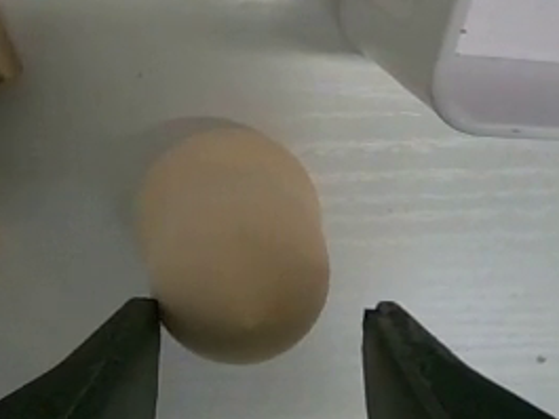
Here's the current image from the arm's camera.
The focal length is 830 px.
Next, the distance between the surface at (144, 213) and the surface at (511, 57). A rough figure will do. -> Just about 9 cm.
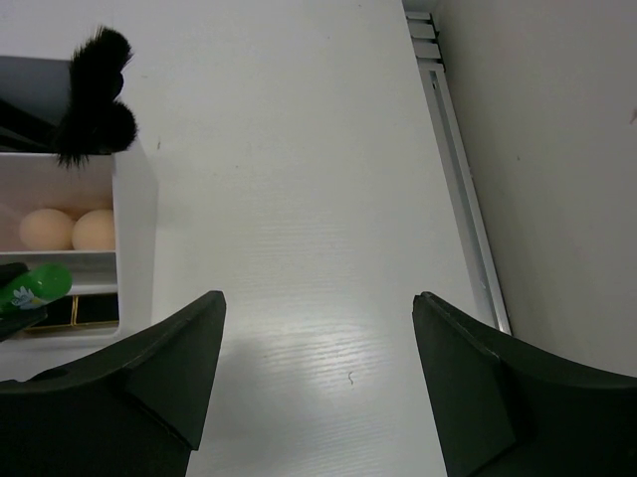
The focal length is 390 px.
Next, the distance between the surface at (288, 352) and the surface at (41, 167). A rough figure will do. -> Just about 21 cm.
